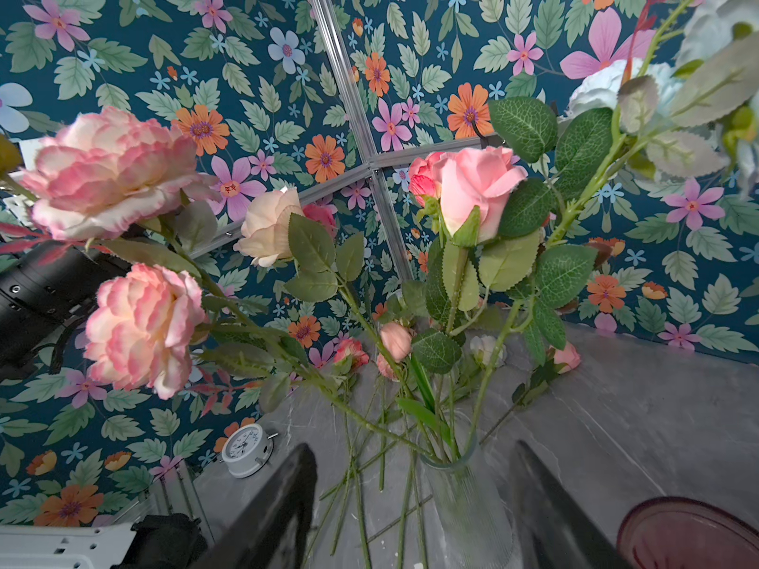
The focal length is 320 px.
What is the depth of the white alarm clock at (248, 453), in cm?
67.6
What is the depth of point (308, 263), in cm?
32.2
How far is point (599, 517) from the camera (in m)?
0.414
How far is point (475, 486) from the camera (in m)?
0.353
